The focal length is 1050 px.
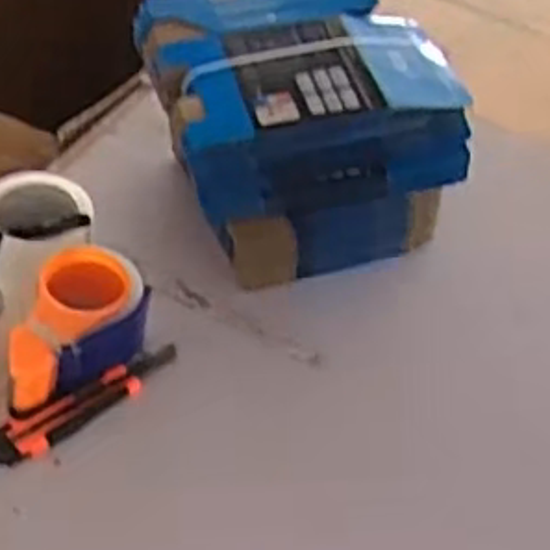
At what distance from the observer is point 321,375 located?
0.941 metres

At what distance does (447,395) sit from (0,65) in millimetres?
1149

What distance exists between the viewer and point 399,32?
985mm

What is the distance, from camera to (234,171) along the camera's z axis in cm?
90.3

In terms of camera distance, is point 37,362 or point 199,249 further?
point 199,249

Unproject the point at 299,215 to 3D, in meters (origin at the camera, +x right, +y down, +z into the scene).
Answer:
(0.021, -0.053, 0.952)

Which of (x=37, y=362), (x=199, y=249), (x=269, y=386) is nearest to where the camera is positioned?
(x=37, y=362)

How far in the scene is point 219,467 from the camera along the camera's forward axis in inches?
33.80

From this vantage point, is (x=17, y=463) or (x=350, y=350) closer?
(x=17, y=463)

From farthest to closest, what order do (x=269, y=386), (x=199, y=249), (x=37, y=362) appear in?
(x=199, y=249), (x=269, y=386), (x=37, y=362)

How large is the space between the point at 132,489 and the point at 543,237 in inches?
18.19

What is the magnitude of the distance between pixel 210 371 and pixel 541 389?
296 mm

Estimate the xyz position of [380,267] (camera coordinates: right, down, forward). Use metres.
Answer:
(0.102, -0.007, 1.032)

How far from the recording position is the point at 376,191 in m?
0.964

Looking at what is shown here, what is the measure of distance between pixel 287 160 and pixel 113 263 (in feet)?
0.572

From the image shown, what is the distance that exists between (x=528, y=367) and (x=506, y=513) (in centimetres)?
14.8

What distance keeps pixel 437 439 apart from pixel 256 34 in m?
0.388

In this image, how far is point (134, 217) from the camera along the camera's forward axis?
3.429ft

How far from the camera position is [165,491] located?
0.840m

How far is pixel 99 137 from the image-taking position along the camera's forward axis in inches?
44.00

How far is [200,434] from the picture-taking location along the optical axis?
2.875ft

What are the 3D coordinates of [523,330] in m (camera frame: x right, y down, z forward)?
(0.227, 0.051, 0.985)

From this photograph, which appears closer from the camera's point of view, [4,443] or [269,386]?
[4,443]
